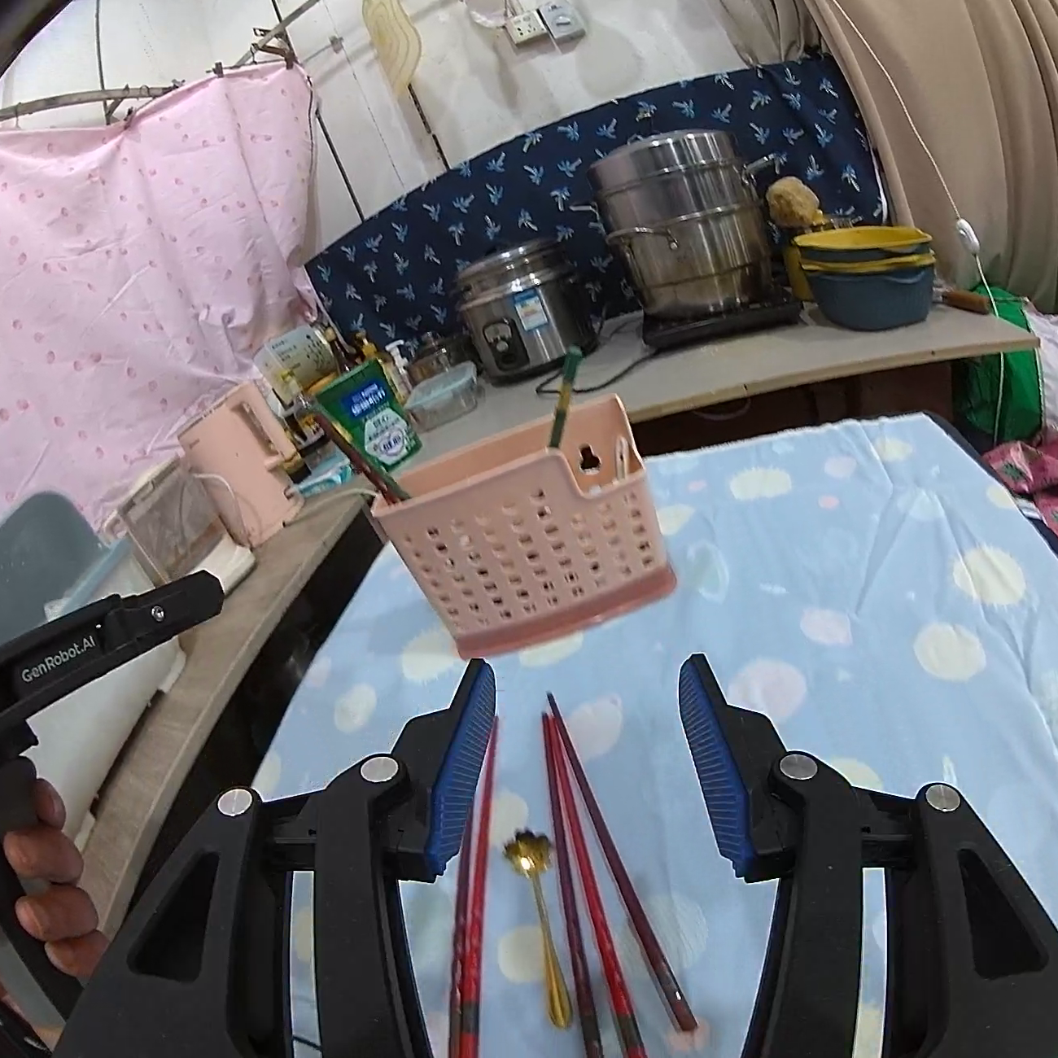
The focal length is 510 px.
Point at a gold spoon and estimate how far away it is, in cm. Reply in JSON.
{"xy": [526, 850], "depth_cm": 24.2}
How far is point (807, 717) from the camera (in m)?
0.259
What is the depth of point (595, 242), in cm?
102.4
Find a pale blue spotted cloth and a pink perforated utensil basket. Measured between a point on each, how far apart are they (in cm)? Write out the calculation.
Pale blue spotted cloth: pixel (866, 592), depth: about 31.4 cm
Pink perforated utensil basket: pixel (526, 541), depth: about 34.4 cm
Offset in the image plane: about 23.9 cm
Depth offset = 34.4 - 31.4 = 3.0 cm
Straight-line distance = sqrt(offset in the image plane^2 + depth offset^2) = sqrt(23.9^2 + 3.0^2) = 24.1 cm
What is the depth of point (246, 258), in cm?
85.5
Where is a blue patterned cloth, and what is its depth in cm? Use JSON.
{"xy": [386, 281], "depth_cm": 111.8}
